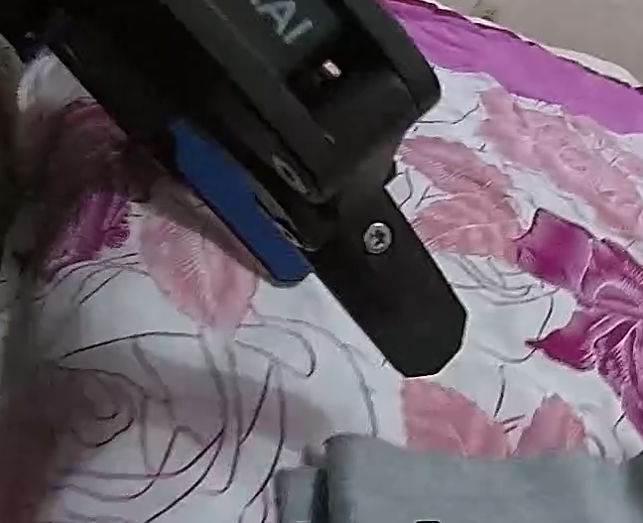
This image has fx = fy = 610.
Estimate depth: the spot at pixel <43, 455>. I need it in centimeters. It's about 12.0 cm away.
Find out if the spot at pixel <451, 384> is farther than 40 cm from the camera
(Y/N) N
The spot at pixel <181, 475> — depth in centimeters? 12.1 cm.
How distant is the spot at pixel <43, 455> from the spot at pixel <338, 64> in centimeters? 10.3 cm
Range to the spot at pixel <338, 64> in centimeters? Maybe 6.7 cm.
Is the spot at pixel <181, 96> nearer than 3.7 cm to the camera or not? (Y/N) N
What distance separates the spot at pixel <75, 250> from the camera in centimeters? 15.9 cm or so.
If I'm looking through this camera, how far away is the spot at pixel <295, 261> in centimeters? Approximately 17.9 cm.
